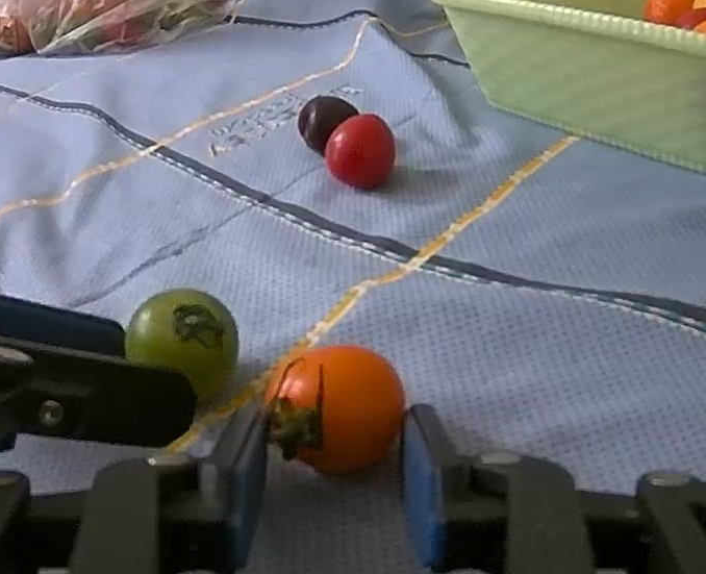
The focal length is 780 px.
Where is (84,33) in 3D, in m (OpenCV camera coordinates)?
(-0.187, -0.175, 0.498)

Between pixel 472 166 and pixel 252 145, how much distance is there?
99 mm

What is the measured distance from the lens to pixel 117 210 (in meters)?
0.293

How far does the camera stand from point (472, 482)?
0.104 metres

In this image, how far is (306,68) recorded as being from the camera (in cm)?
40.5

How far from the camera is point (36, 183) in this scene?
32.3cm

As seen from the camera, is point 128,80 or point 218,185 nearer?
point 218,185

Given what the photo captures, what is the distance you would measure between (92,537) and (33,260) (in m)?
0.208

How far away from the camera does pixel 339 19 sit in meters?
0.452

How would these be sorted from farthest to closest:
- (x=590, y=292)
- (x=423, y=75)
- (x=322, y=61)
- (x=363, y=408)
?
(x=322, y=61), (x=423, y=75), (x=590, y=292), (x=363, y=408)

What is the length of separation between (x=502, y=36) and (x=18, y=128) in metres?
0.263

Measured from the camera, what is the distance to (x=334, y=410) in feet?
0.478

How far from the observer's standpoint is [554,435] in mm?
170

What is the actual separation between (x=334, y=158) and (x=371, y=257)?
0.169ft

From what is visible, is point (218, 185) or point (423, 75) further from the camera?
point (423, 75)

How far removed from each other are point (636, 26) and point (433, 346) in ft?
0.421

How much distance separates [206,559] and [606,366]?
12.3cm

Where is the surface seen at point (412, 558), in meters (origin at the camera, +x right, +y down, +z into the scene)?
(0.012, 0.054, 0.148)

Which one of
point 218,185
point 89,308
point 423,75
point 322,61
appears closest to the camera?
point 89,308

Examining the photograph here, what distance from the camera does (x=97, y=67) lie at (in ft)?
1.532

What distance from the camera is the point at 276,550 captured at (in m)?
0.154

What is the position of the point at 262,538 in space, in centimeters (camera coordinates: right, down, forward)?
(-1.9, 5.3, 15.7)

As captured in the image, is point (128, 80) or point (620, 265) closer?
point (620, 265)
